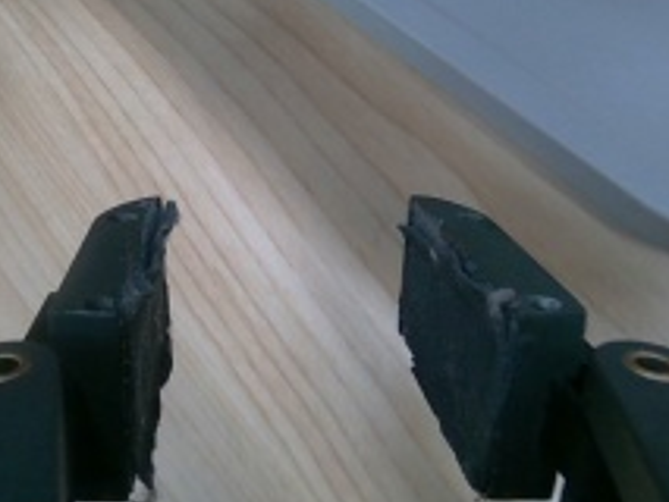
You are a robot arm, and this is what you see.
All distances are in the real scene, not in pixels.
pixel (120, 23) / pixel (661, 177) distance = 14.8 centimeters
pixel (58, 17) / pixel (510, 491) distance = 19.0 centimeters
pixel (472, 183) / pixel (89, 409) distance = 10.9 centimeters
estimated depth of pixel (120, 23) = 19.7 centimeters
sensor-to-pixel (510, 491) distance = 8.3 centimeters
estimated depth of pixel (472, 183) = 16.0 centimeters
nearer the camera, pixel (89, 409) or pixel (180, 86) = pixel (89, 409)
